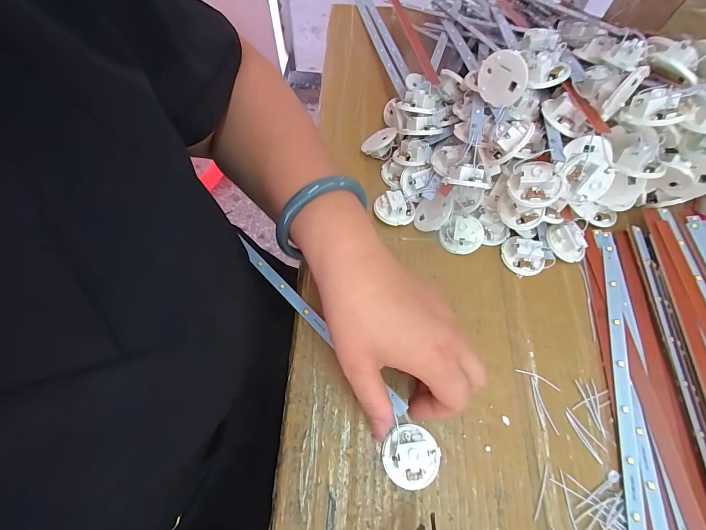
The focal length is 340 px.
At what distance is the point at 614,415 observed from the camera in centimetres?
25.3

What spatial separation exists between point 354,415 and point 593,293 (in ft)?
0.741

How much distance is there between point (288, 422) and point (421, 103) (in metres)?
0.285

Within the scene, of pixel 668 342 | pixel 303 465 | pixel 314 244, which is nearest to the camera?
pixel 314 244

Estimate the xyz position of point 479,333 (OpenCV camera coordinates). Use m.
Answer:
(0.103, 0.056, 0.276)

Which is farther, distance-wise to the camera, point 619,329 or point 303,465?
point 619,329

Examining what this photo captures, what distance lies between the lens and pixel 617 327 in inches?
10.78

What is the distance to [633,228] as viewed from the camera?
30.9cm

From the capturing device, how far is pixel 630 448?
9.45 inches

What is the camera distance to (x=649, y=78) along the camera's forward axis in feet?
0.838

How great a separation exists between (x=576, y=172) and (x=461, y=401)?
189 mm

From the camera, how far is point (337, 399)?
0.253m

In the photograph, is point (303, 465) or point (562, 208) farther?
point (562, 208)

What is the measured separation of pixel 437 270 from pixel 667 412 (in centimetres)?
19.2

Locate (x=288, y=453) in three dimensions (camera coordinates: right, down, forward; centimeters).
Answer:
(-4.5, 13.2, 23.8)

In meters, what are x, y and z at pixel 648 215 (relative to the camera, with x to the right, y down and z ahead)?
(0.267, -0.045, 0.307)

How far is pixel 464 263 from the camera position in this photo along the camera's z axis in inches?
11.89

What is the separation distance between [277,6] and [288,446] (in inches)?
60.38

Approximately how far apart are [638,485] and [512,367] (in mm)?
104

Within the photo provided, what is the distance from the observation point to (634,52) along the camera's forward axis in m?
0.247

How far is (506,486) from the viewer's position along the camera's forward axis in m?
0.232

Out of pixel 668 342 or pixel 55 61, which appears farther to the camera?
pixel 668 342

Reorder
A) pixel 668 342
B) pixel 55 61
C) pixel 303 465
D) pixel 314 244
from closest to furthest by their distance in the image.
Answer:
pixel 55 61 < pixel 314 244 < pixel 303 465 < pixel 668 342
